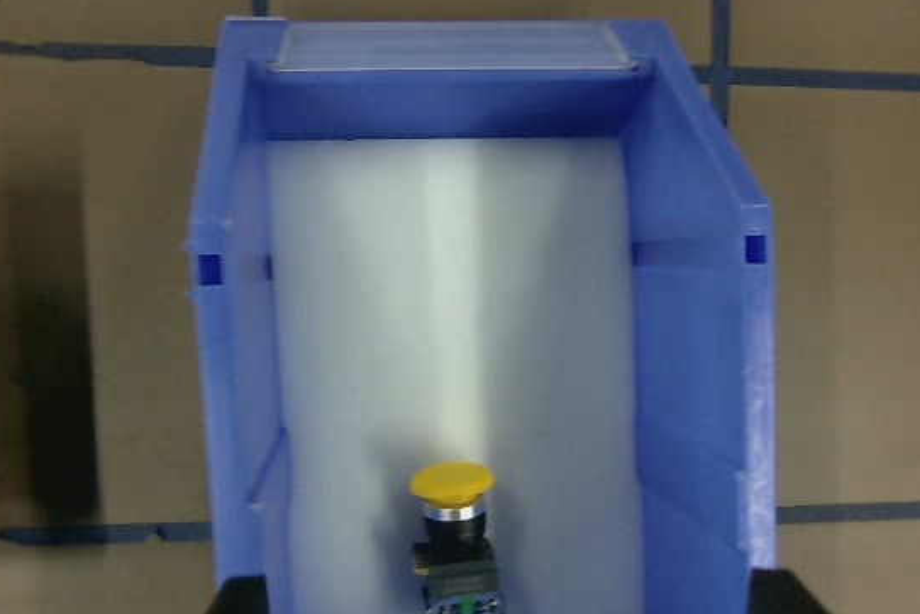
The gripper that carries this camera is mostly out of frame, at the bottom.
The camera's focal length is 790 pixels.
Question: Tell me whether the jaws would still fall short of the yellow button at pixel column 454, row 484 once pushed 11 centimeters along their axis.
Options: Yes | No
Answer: Yes

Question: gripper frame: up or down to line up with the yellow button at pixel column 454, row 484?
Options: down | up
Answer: down

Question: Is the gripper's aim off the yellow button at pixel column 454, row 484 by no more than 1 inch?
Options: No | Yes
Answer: No

